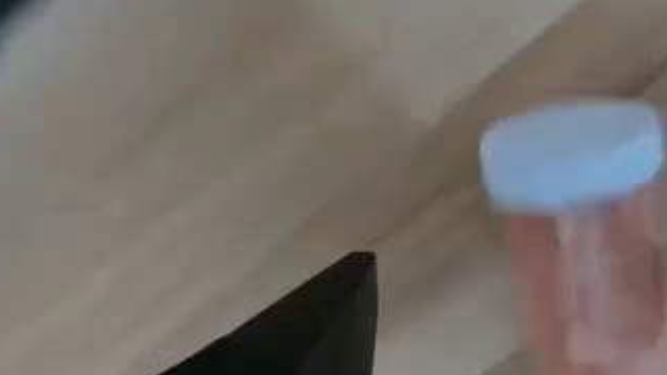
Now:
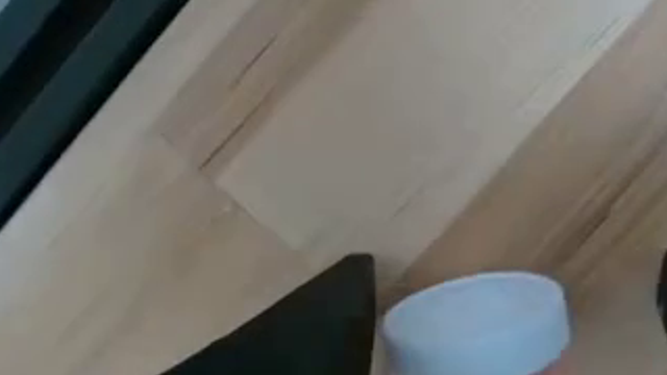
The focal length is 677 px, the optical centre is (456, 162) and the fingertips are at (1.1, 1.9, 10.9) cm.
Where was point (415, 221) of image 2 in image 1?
[497, 38]
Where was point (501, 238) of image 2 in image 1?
[585, 55]
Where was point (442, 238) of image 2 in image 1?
[519, 56]
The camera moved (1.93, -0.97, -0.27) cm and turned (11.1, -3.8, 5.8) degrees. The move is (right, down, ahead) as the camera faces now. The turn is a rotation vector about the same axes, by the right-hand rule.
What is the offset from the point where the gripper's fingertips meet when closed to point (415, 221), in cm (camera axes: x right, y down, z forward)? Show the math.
In image 1: (497, 38)
Lens distortion: small
With the camera's turn undone = (497, 38) rotated by (-11.1, 3.8, -5.8) degrees = (535, 164)
Shift in x = 535 − 415 = 120 px
Pixels from centre = 535 − 456 = 79 px
Depth = (focal length × move right − pixels from centre × move ahead) / shift = (677 × 1.93 − 79 × (-0.27)) / 120 = (1306.61 − (-21.33)) / 120 = 1327.94 / 120 = 11.1 cm
Right of the camera = (x − centre x) × depth / focal length = (415 − 456) × 11.1 / 677 = -0.7 cm
Down from the camera = (y − centre y) × depth / focal length = (221 − 162) × 11.1 / 677 = 1.0 cm
Offset = (right, down, depth) − fingertips = (-0.7, 1.0, 11.1) − (1.1, 1.9, 10.9) = (-1.8, -0.9, 0.2) cm
Between the fingers? yes
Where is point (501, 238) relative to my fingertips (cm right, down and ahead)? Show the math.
In image 1: (585, 55)
Lens distortion: small
With the camera's turn undone = (585, 55) rotated by (-11.1, 3.8, -5.8) degrees = (625, 172)
Shift in x = 625 − 501 = 124 px
Pixels from centre = 625 − 456 = 169 px
Depth = (focal length × move right − pixels from centre × move ahead) / shift = (677 × 1.93 − 169 × (-0.27)) / 124 = (1306.61 − (-45.63)) / 124 = 1352.24 / 124 = 10.9 cm
Right of the camera = (x − centre x) × depth / focal length = (501 − 456) × 10.9 / 677 = 0.7 cm
Down from the camera = (y − centre y) × depth / focal length = (238 − 162) × 10.9 / 677 = 1.2 cm
Offset = (right, down, depth) − fingertips = (0.7, 1.2, 10.9) − (1.1, 1.9, 10.9) = (-0.4, -0.7, 0.0) cm
Between the fingers? yes
